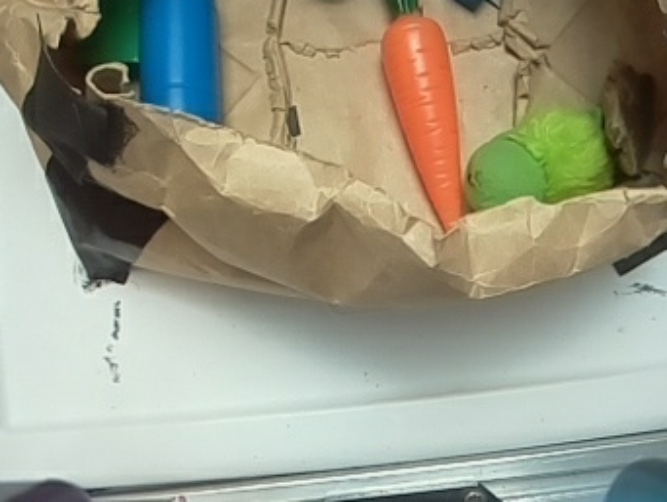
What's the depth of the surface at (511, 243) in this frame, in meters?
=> 0.190m.
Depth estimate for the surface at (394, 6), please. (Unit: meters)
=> The camera is 0.294m from the surface at (394, 6).
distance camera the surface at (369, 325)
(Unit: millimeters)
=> It's 287mm away.
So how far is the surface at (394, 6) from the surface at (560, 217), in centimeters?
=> approx 14.8cm
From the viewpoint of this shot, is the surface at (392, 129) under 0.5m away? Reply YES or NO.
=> YES
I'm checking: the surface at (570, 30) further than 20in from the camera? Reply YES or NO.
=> NO
